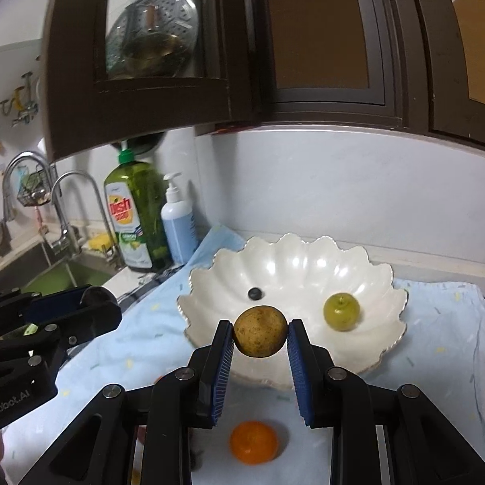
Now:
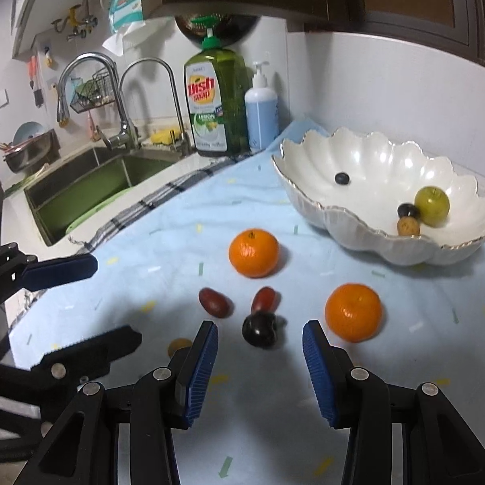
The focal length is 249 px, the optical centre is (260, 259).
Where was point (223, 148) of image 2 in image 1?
[148, 265]
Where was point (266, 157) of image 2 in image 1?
[186, 273]
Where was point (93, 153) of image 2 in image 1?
[42, 248]
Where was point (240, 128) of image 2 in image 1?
[162, 241]
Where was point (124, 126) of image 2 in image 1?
[64, 231]
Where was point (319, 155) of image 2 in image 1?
[231, 274]
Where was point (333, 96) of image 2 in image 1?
[244, 201]
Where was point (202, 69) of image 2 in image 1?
[119, 190]
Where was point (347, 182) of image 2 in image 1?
[260, 297]
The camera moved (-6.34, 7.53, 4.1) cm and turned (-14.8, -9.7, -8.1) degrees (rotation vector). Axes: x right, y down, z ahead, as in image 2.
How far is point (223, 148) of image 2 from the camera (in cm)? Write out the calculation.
Same point in image 1: (148, 265)
Lens distortion: too large to triangulate
Estimated depth: about 43.5 cm
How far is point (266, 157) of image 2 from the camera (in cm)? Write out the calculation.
Same point in image 1: (186, 273)
Lens distortion: too large to triangulate
Estimated depth: about 41.8 cm
